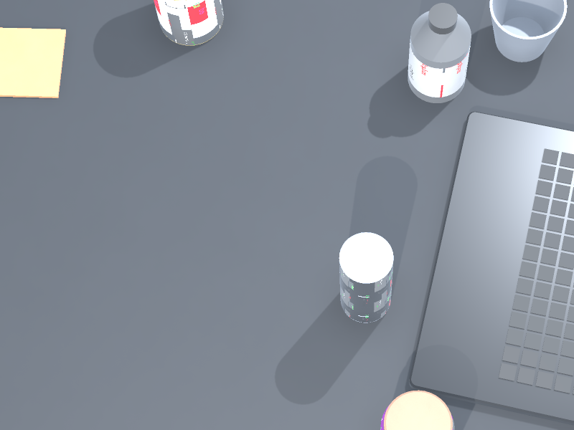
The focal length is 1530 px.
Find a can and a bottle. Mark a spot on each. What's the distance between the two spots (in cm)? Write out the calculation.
Can: pixel (366, 276), depth ≈ 148.3 cm
Bottle: pixel (438, 54), depth ≈ 160.1 cm
Offset across the image ≈ 24.2 cm
Depth offset = 160.1 - 148.3 = 11.8 cm
Total distance = √(offset across the image² + depth offset²) = √(24.2² + 11.8²) = 26.9 cm
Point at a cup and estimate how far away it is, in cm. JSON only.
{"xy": [525, 25], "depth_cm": 172.4}
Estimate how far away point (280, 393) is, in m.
1.582
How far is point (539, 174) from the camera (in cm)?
164.7
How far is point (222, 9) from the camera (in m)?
1.724
